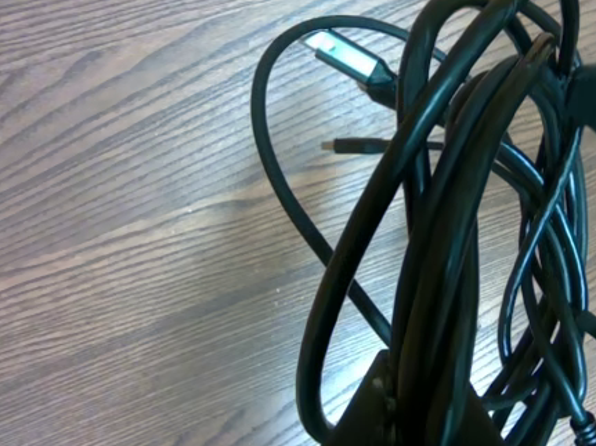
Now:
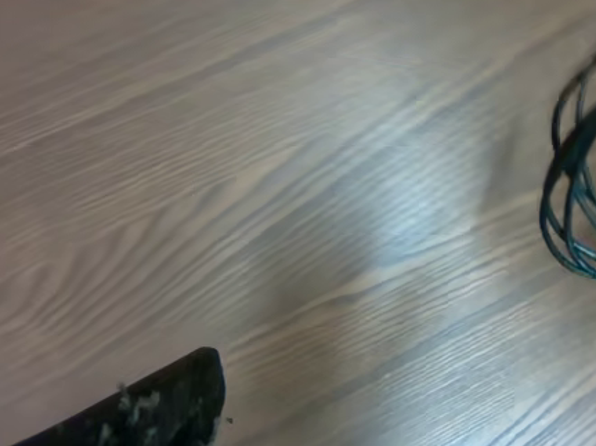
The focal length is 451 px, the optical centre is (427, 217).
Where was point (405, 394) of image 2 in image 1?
[295, 310]
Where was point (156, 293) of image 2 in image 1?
[8, 169]
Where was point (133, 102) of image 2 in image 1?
out of view
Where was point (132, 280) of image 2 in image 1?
out of view
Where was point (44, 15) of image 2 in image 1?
out of view
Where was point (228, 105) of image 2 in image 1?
out of view
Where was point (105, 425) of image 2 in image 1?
on the gripper
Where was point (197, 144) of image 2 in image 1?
out of view
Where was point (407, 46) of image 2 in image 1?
out of view
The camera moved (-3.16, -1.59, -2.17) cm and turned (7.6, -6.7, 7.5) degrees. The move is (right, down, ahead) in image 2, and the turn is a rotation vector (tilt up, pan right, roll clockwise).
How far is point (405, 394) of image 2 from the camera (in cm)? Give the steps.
Same point in image 1: (295, 310)
Lens distortion: small
With the camera's turn undone = (295, 310) rotated by (-7.6, 6.7, -7.5) degrees = (364, 385)
Disparity in x = 364 − 405 = -41 px
Pixels from centre = 364 − 427 = -63 px
Depth = (focal length × move right − pixels from centre × move ahead) / disparity = (451 × (-3.16) − (-63) × (-2.17)) / (-41) = (-1425.16 − 136.71) / (-41) = -1561.87 / (-41) = 38.1 cm
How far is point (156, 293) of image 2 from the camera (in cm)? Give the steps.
Same point in image 1: (8, 169)
Lens distortion: too large to triangulate
Estimated depth ≈ 35.4 cm
